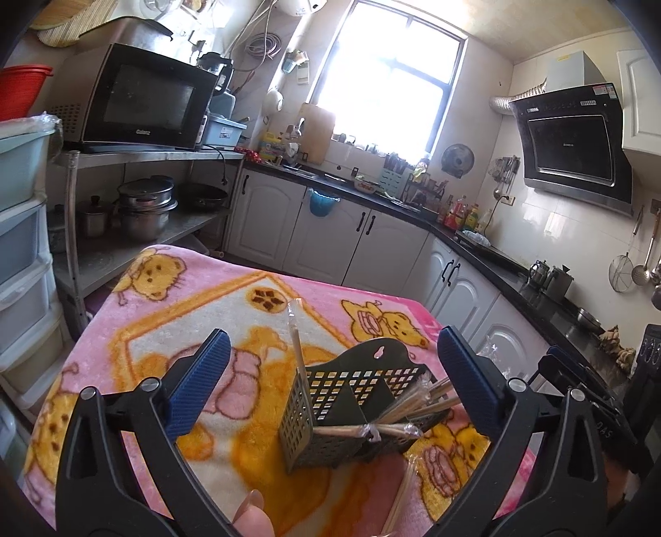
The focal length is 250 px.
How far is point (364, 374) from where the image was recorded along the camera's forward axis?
0.877ft

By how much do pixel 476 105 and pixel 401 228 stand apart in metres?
1.477

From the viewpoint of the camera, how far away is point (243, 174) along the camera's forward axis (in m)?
1.451

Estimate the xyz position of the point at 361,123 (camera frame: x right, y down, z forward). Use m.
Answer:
(0.266, -1.183, 1.905)

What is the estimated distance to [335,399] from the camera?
0.269m

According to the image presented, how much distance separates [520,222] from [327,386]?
175.0cm

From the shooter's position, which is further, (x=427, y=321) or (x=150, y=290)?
(x=427, y=321)

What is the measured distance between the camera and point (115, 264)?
0.593m

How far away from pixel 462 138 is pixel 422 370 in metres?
2.182

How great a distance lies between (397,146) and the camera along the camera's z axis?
6.424 feet

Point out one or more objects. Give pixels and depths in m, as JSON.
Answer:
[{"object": "pink blanket", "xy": [174, 314], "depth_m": 0.379}, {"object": "utensil basket", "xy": [351, 409], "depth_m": 0.235}]

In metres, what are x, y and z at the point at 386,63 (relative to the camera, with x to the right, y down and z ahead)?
(0.504, -1.774, 1.704)

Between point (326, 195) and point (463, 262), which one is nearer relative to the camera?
point (463, 262)

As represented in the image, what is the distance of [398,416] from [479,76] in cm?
267.5

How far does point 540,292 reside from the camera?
918mm

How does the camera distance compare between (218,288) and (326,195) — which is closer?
(218,288)

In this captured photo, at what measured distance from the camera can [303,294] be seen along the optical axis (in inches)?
23.47

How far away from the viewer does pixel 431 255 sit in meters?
1.451
